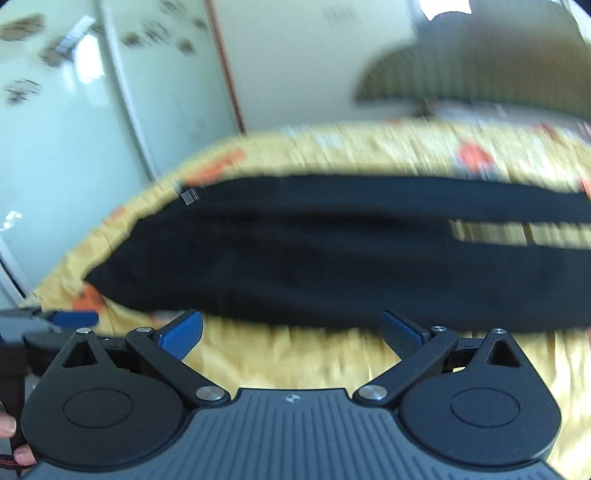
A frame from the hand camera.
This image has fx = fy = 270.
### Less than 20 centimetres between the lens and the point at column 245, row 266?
No

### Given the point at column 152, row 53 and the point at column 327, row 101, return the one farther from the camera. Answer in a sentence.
It would be the point at column 327, row 101.

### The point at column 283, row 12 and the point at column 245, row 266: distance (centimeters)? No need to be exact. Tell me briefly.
About 157 centimetres, straight-line.

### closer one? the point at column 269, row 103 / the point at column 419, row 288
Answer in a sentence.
The point at column 419, row 288 is closer.

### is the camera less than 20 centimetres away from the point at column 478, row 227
No

